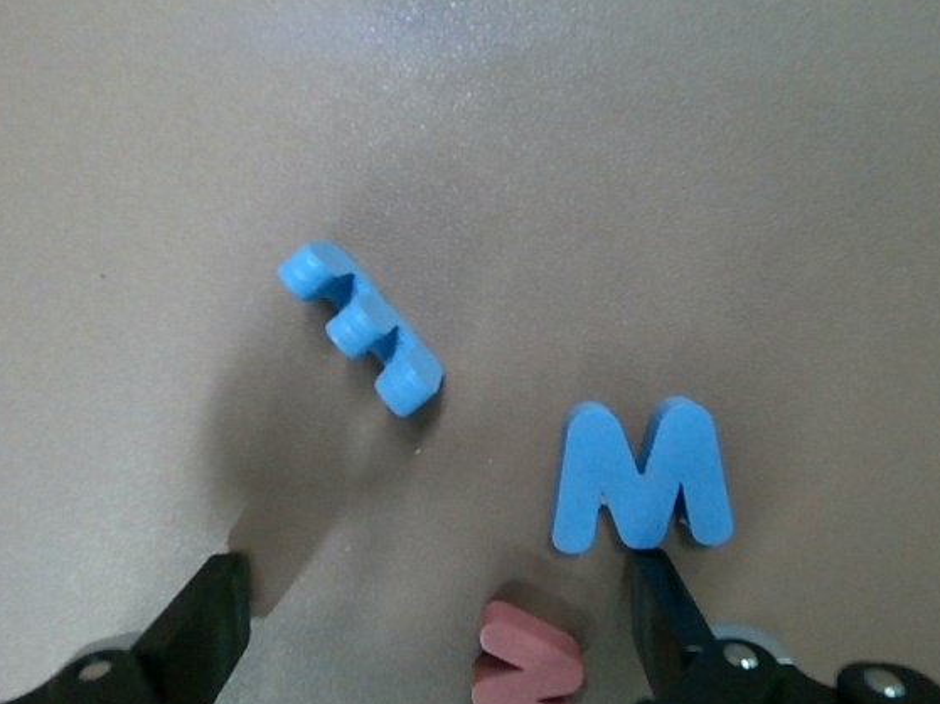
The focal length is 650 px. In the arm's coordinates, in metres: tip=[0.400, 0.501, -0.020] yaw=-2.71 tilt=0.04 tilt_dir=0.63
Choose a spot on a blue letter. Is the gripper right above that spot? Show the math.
Blue letter: at (679, 453)
Going straight down, the gripper lands at: (440, 559)
Error right in the image ≈ 0.053 m
Error up in the image ≈ 0.035 m
Image right, in the arm's axes = (cos(yaw), sin(yaw)) = (cos(-2.71), sin(-2.71)) = (-0.908, -0.418)
Image up, in the arm's axes = (-sin(yaw), cos(yaw)) = (0.418, -0.908)
Move = error right * image right + error up * image up = 0.053 * (-0.908, -0.418) + 0.035 * (0.418, -0.908) = (-0.033, -0.054) m
New position = tip + move = (0.400, 0.501) + (-0.033, -0.054) = (0.367, 0.447) m
Length of the move = sqrt((-0.033)^2 + (-0.054)^2) = 0.063 m
Lined up (within 0.02 m)? 0.063 >= 0.02, so no
